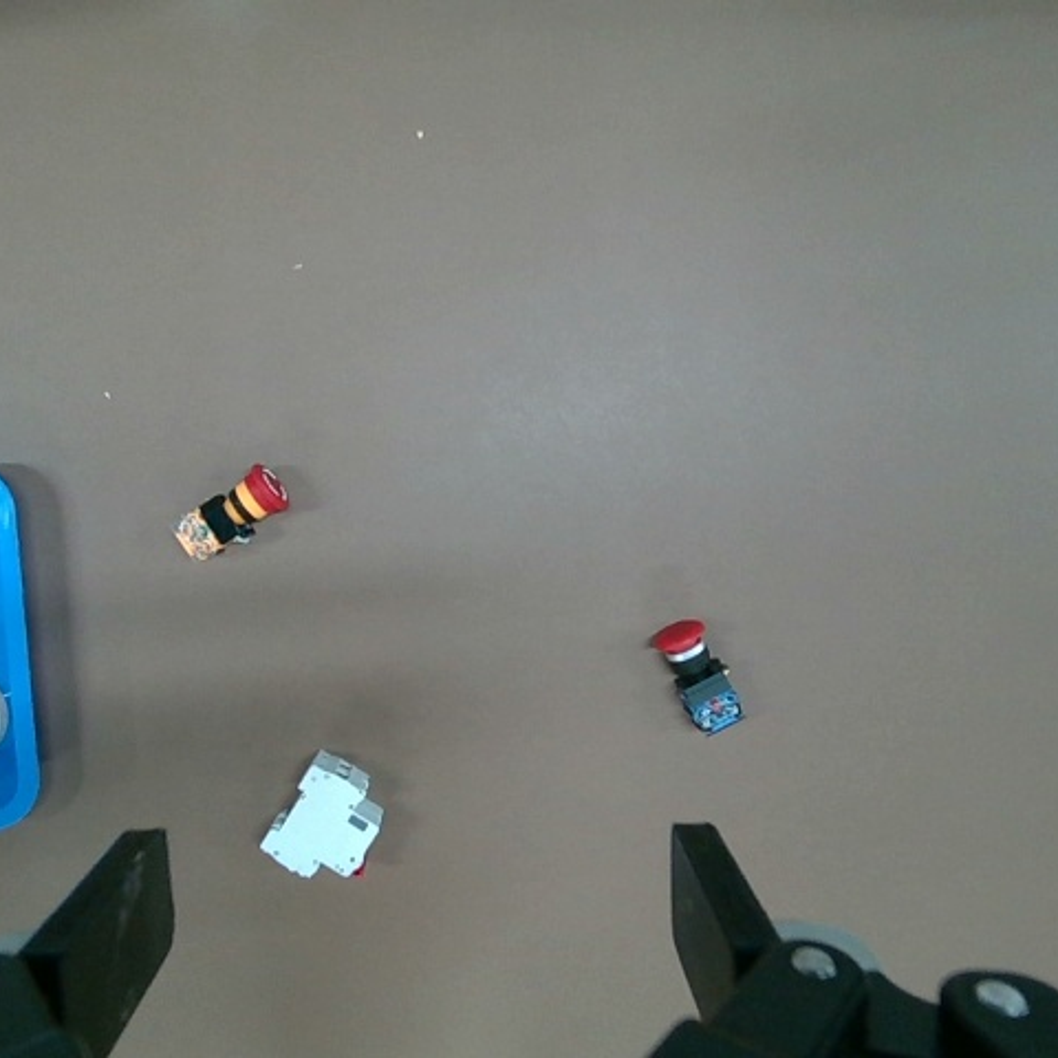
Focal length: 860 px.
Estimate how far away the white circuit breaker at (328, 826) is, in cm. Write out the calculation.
Actual size ~ 8.4 cm
Opposite edges: (299, 873), (364, 771)
Size in the image = sqrt((364 - 299)**2 + (873 - 771)**2) = 121 px
Depth = focal length * actual size / size in the image = 860 * 8.4 / 121 = 59.7 cm
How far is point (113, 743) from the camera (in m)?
0.637
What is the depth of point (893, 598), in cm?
63.5
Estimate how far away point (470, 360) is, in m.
0.619
